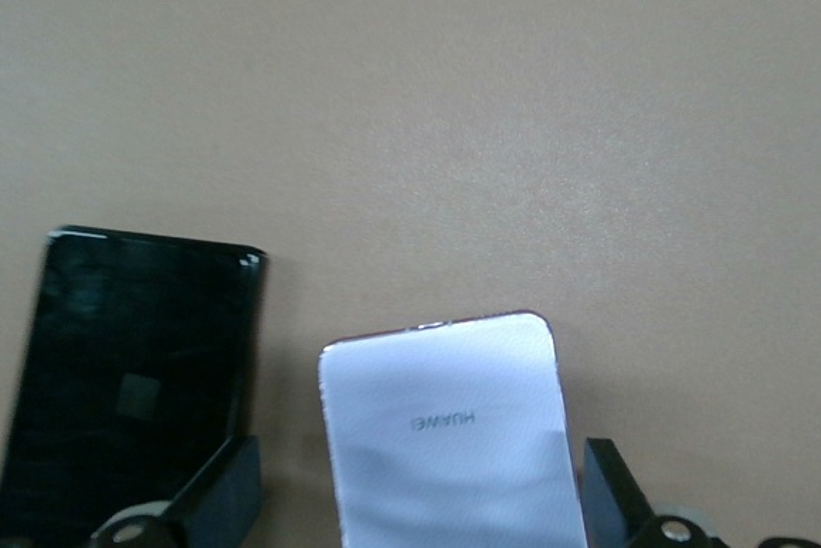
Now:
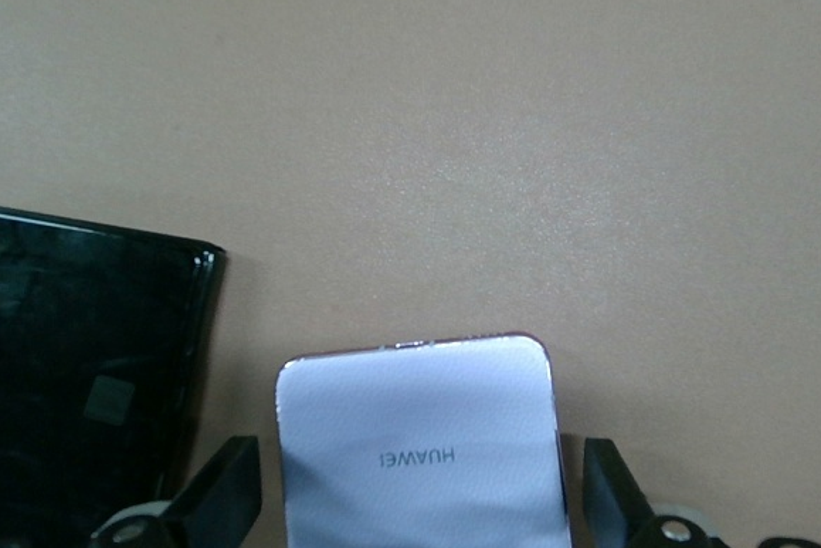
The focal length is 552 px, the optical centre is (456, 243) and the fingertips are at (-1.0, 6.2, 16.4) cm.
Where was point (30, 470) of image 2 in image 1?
[120, 446]
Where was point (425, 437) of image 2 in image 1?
[448, 403]
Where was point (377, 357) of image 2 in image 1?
[404, 337]
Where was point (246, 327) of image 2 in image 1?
[287, 318]
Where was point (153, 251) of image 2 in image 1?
[205, 257]
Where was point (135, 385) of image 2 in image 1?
[198, 372]
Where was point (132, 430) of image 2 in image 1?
[201, 409]
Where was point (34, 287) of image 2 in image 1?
[108, 293]
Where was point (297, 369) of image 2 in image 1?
[335, 352]
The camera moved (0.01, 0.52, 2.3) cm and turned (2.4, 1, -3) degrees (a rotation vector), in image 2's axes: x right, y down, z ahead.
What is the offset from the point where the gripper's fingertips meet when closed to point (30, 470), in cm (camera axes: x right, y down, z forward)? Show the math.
In image 1: (120, 446)
Lens distortion: small
Without the rotation = (120, 446) rotated by (-2.4, -1, 3) degrees = (90, 456)
Disparity in x = 90 - 30 = 60 px
Pixels from centre = 90 - 456 = -366 px
Depth = (focal length · move right - pixels from centre · move ahead) / disparity = (552 · 0.01 - (-366) · 2.3) / 60 = (5.52 - (-841.8)) / 60 = 847.32 / 60 = 14.1 cm
Right of the camera ≈ -11.0 cm
Down from the camera ≈ 5.9 cm
Offset = (right, down, depth) - fingertips = (-11.0, 5.9, 14.1) - (-1.0, 6.2, 16.4) = (-10.0, -0.3, -2.3) cm
Would closing now pinch that exact spot? no
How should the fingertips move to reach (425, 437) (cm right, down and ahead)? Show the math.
In image 1: (448, 403)
Lens distortion: small
Without the rotation = (448, 403) rotated by (-2.4, -1, 3) degrees = (429, 428)
Disparity in y = 428 - 437 = -9 px, too small to triangulate
Estimated depth ≈ 14.2 cm
Right of the camera = (x - centre x) · depth / focal length = (425 - 456) · 14.2 / 552 = -0.8 cm
Down from the camera = (y - centre y) · depth / focal length = (437 - 243) · 14.2 / 552 = 5.0 cm
Offset = (right, down, depth) - fingertips = (-0.8, 5.0, 14.2) - (-1.0, 6.2, 16.4) = (0.2, -1.2, -2.2) cm
Would closing now pinch that exact spot? maybe
